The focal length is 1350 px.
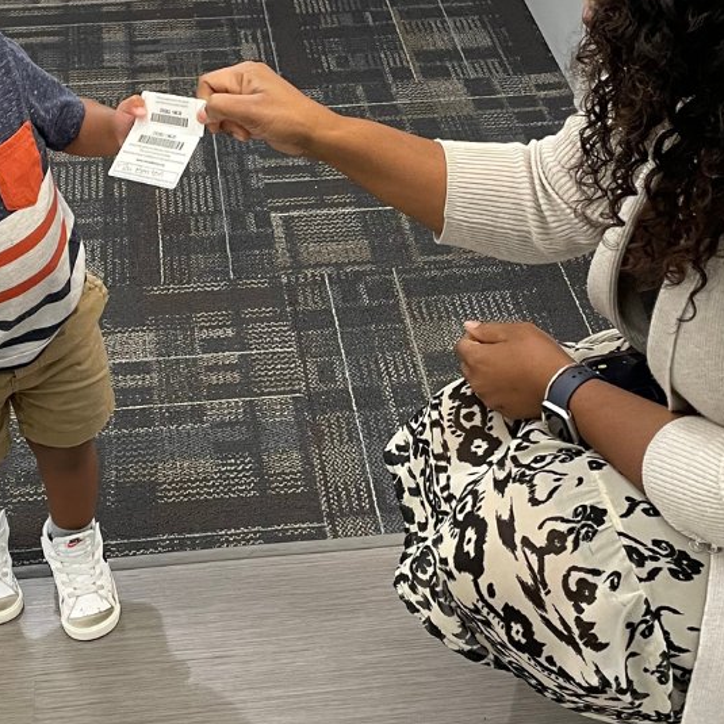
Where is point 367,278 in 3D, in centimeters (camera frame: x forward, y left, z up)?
(208, -1, 13)

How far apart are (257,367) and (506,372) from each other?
2.32 feet

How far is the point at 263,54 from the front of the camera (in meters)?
2.62

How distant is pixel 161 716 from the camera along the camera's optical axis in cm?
147

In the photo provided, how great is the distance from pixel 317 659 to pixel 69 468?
35 centimetres

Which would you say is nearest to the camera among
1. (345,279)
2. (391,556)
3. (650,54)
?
(650,54)

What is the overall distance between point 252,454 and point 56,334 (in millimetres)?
482

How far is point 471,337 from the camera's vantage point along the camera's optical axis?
1.30 m

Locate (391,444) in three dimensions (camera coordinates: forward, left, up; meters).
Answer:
(1.39, -0.03, -0.08)

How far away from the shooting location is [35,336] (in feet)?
4.30

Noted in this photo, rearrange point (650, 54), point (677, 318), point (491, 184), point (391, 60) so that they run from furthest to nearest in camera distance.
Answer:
point (391, 60) → point (491, 184) → point (677, 318) → point (650, 54)

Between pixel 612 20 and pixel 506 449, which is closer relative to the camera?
pixel 612 20

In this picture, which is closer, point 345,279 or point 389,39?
point 345,279

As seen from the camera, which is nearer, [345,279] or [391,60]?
[345,279]

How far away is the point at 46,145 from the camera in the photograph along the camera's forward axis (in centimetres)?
131

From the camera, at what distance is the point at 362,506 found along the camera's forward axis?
1.71m

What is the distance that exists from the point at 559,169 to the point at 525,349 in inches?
7.8

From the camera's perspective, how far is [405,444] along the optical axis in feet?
4.50

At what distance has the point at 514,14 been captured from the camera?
274 cm

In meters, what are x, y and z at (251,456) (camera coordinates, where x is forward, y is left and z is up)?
(1.78, 0.15, -0.12)

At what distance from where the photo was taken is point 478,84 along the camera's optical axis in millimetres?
2524

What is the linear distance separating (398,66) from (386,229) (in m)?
0.53

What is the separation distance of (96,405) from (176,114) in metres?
0.35
